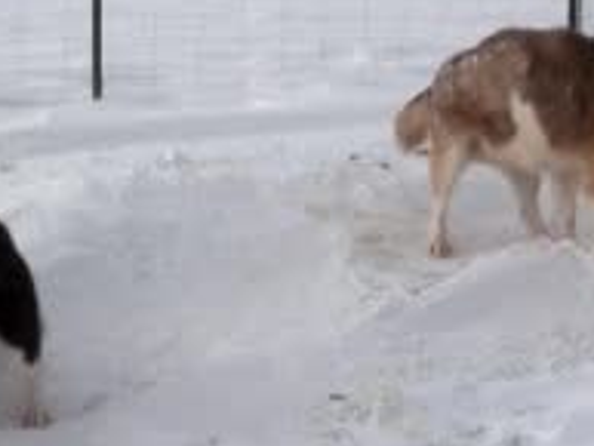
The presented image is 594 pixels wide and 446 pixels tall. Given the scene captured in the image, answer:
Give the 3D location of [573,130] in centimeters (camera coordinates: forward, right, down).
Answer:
(650, 109, -37)

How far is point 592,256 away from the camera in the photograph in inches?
253

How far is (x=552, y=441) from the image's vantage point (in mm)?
4743

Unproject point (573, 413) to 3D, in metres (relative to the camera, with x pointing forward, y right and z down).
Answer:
(4.94, 0.82, 0.57)

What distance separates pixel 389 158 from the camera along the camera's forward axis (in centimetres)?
845

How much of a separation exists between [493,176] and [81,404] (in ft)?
10.2

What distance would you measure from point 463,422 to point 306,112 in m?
5.23

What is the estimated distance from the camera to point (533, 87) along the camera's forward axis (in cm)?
653

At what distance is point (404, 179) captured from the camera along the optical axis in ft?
26.1

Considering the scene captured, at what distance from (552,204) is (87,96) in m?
4.42

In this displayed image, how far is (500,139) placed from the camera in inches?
265

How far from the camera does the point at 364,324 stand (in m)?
5.92

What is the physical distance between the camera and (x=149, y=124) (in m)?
9.50

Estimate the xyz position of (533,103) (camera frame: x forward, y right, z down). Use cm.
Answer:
(654, 94, -49)

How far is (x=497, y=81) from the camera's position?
664 cm
